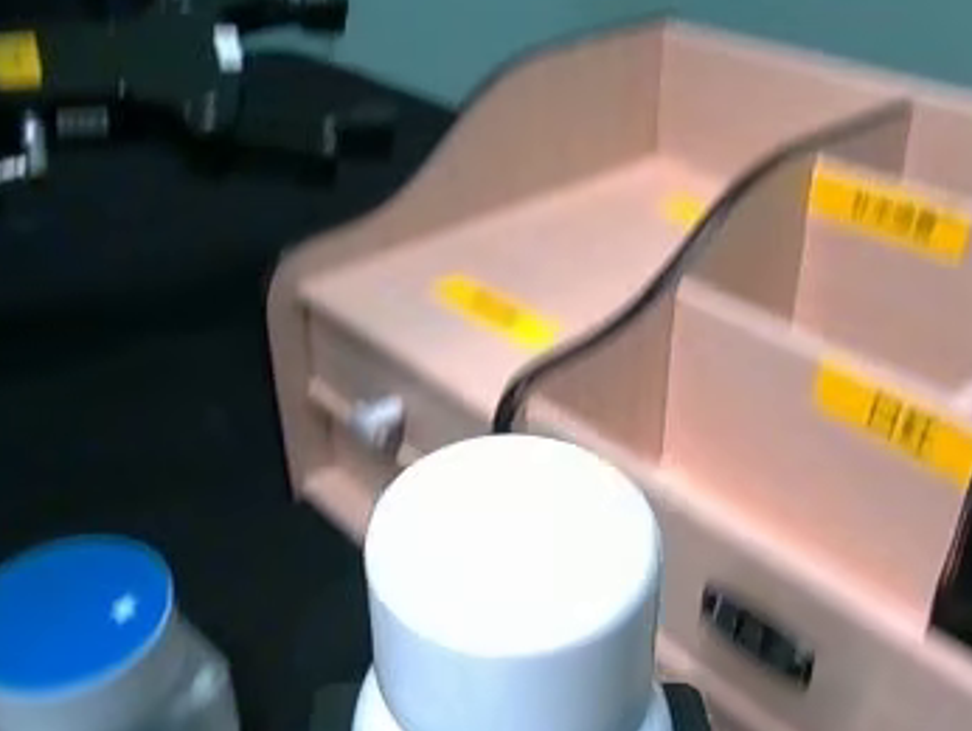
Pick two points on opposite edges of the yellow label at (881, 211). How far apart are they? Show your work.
Real size: about 4.8 cm
Edge pixels: (812, 188), (967, 240)
Size in pixels = sqrt((967 - 812)^2 + (240 - 188)^2) = 163 px
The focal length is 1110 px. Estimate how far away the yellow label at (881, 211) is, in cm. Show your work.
Distance = focal length * real size / size in pixels = 1110 * 4.8 / 163 = 32.7 cm
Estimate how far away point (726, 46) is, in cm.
40.4
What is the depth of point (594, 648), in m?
0.115
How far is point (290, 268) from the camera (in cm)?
35.9
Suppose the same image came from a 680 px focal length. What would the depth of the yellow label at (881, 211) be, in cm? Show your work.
Distance = focal length * real size / size in pixels = 680 * 4.8 / 163 = 20.0 cm
